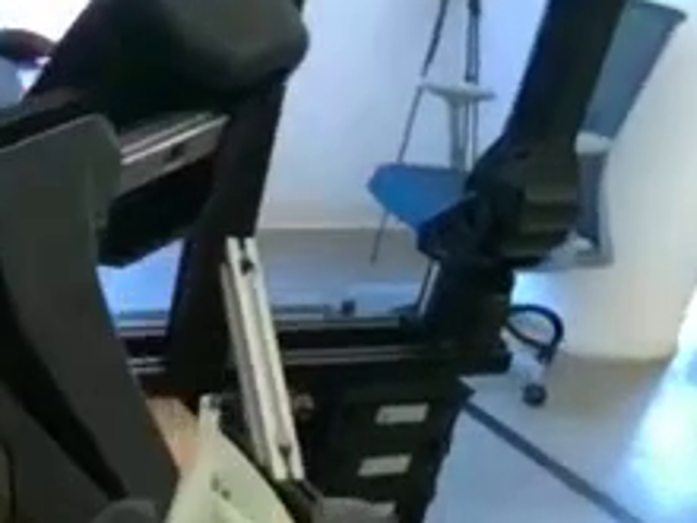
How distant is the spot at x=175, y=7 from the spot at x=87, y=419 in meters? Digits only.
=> 0.08
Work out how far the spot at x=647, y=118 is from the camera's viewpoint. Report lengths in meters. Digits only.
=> 3.46
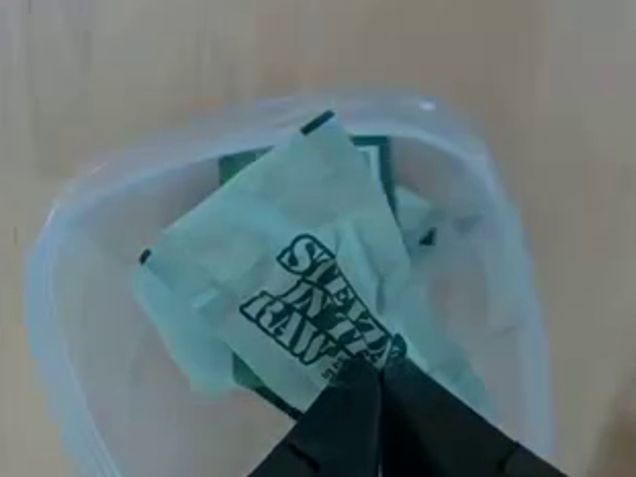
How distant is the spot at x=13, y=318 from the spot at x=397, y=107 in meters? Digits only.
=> 0.11
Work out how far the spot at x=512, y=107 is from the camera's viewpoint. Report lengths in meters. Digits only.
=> 0.15
